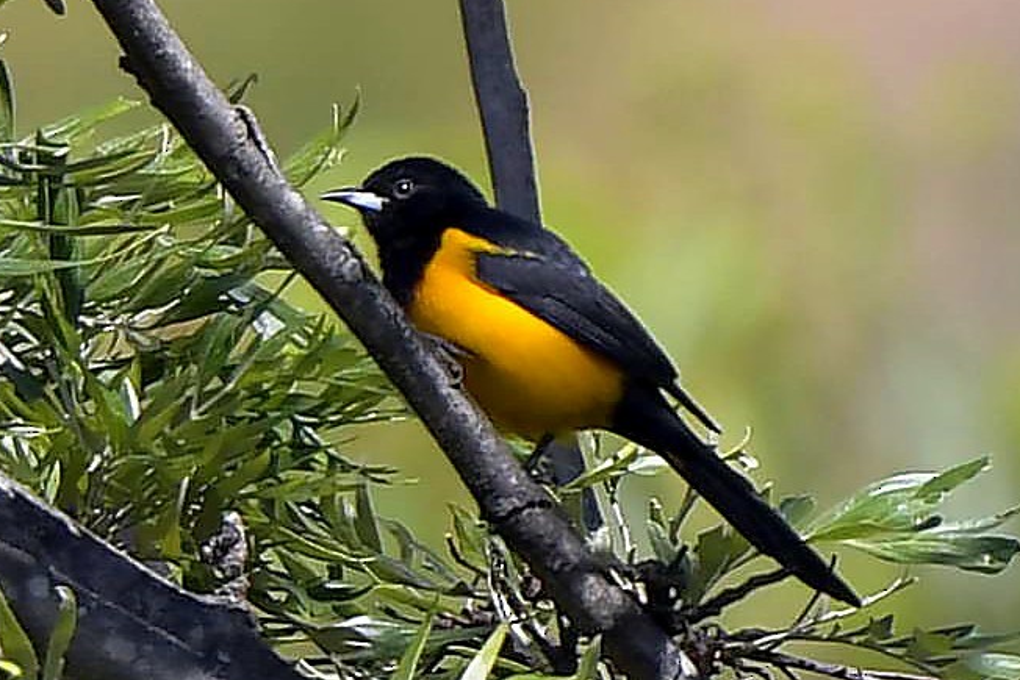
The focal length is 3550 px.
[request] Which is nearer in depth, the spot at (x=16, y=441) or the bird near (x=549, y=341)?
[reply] The spot at (x=16, y=441).
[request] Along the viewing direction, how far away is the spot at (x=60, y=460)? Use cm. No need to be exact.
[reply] 67 cm.
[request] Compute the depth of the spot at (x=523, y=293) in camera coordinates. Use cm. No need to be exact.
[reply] 108 cm.
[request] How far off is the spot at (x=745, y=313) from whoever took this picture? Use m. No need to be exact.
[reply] 1.38 m.
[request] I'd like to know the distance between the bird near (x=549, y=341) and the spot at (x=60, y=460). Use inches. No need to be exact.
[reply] 16 in.
